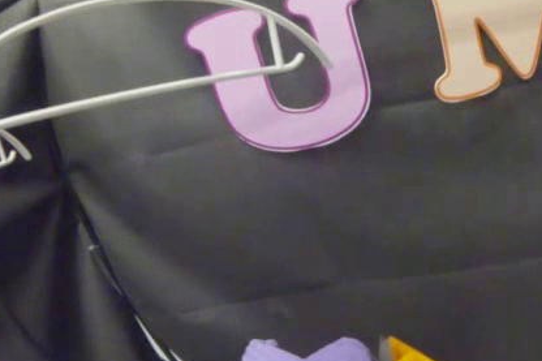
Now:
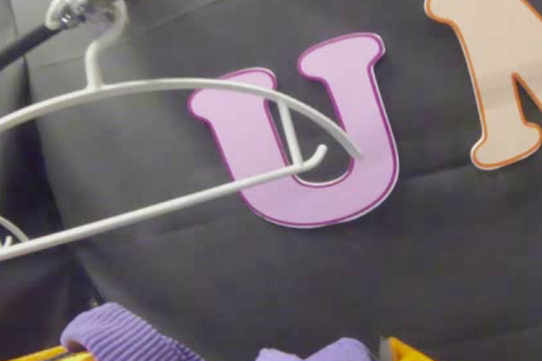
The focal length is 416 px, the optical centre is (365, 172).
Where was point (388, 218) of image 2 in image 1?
[360, 145]
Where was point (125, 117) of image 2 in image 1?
[127, 48]
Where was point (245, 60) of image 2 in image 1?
[239, 1]
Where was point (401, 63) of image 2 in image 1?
[377, 5]
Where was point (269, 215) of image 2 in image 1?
[249, 139]
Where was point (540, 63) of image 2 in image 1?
[501, 10]
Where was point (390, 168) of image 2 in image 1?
[362, 97]
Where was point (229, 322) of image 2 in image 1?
[207, 245]
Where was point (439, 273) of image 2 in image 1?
[402, 199]
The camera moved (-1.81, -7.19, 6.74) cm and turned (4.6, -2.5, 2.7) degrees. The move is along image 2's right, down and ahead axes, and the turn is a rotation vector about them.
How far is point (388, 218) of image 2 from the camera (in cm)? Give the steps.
Same point in image 1: (360, 145)
Lens distortion: too large to triangulate
Depth ≈ 60.5 cm
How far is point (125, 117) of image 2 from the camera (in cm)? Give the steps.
Same point in image 1: (127, 48)
Lens distortion: too large to triangulate
Depth ≈ 56.4 cm
